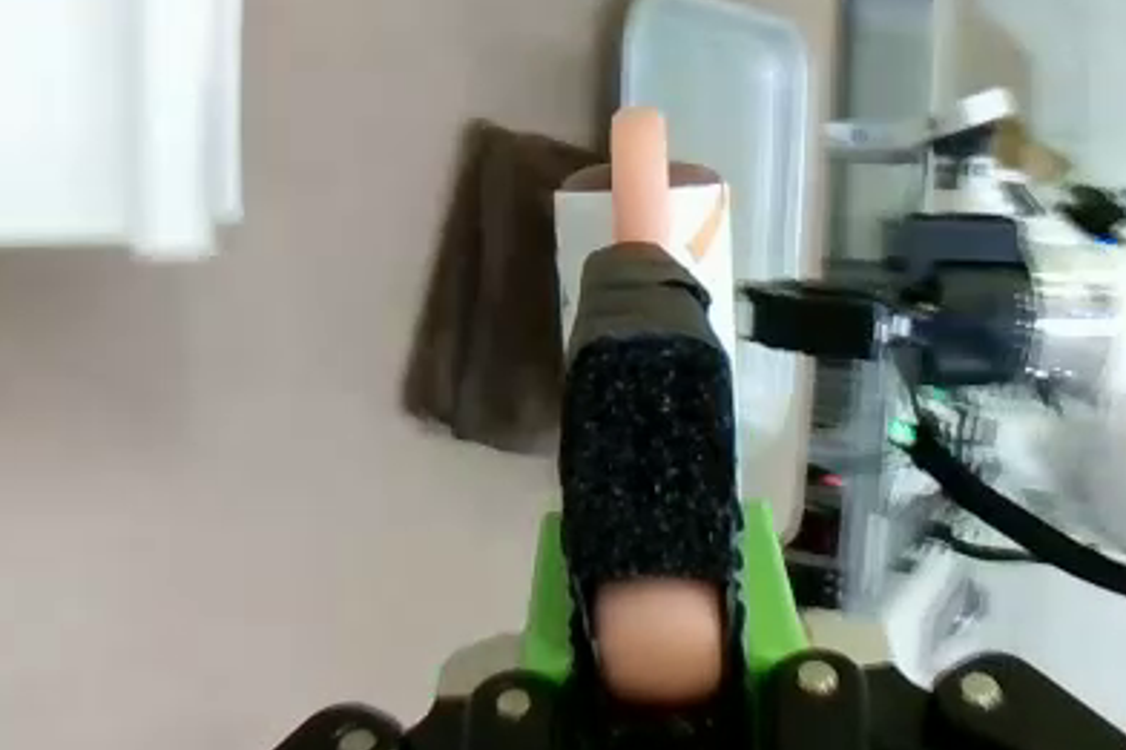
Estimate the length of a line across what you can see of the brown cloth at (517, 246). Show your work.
Physical span ≈ 17.3 cm
Opposite edges: (472, 442), (542, 140)
Span in pixels = √((542 − 472)² + (442 − 140)²) = 310 px
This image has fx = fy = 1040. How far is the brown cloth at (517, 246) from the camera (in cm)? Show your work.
Distance = focal length × physical span ÷ span in pixels = 1040 × 17.3 ÷ 310 = 58.0 cm
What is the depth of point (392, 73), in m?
0.479
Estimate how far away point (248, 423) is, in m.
0.424
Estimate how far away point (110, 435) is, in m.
0.363
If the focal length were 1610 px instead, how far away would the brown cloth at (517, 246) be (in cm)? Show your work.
Distance = focal length × physical span ÷ span in pixels = 1610 × 17.3 ÷ 310 = 89.8 cm
